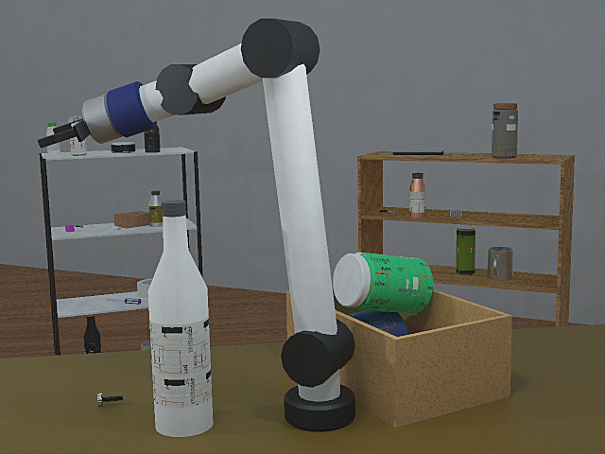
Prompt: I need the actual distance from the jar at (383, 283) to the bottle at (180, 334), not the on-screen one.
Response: 33.1 cm

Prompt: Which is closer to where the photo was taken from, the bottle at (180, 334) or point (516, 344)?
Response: the bottle at (180, 334)

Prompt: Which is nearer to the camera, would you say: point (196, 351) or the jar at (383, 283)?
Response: point (196, 351)

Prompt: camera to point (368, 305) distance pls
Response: 122.4 cm

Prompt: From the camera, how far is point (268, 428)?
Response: 108.2 cm

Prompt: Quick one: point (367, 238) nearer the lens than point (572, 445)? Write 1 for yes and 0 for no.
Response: 0

